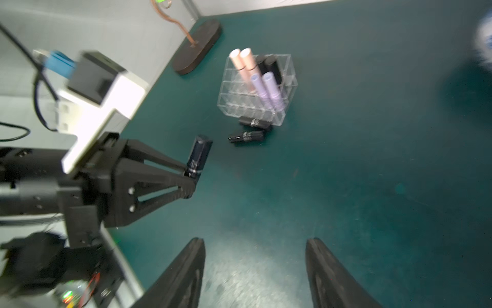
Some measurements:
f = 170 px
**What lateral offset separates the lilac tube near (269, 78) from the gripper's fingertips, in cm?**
Right: 2.9 centimeters

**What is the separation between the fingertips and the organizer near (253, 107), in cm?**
About 32.8 centimeters

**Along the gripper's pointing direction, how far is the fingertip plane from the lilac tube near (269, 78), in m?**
About 0.252 meters

